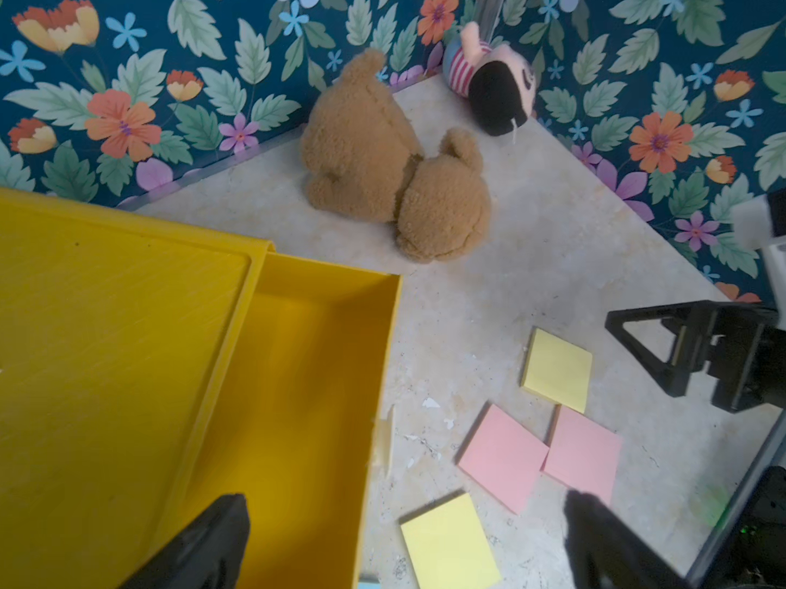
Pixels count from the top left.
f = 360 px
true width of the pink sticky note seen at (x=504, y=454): 82 mm
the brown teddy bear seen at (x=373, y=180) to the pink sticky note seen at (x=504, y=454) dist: 323 mm
